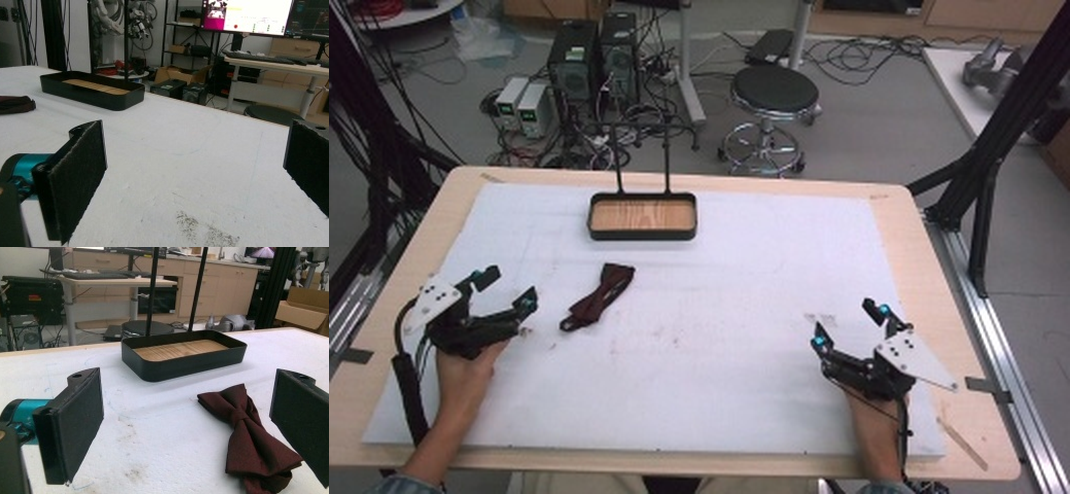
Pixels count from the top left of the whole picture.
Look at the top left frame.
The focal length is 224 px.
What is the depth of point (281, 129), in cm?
39.3
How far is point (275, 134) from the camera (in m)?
0.369
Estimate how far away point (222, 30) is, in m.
1.637
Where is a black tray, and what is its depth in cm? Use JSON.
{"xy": [92, 92], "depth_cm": 39.5}
